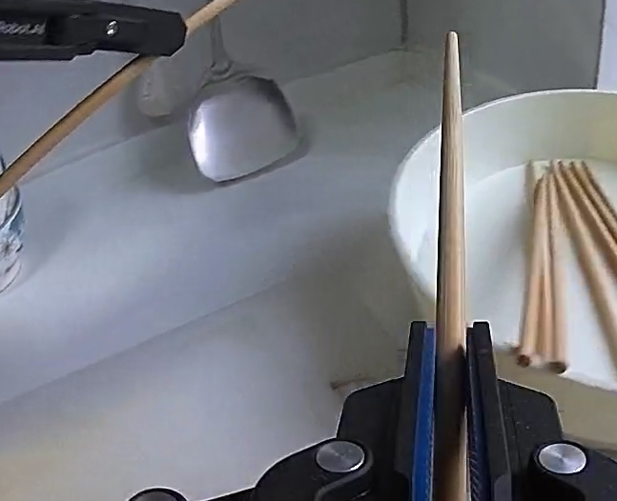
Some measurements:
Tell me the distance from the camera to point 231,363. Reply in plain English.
Judging by eye, point 231,363 is 341 mm from the camera.
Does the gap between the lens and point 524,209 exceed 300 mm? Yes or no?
yes
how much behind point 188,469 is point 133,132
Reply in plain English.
The additional distance from the camera to point 133,132, beyond point 188,469, is 256 mm.
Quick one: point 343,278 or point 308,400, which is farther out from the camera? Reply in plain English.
In this photo, of point 308,400 and point 343,278, the more distant one is point 343,278.
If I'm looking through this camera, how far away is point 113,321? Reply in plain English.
The range from the camera to point 113,321 is 400 mm.
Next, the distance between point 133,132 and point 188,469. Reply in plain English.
The direct distance between point 133,132 and point 188,469 works out to 355 mm.
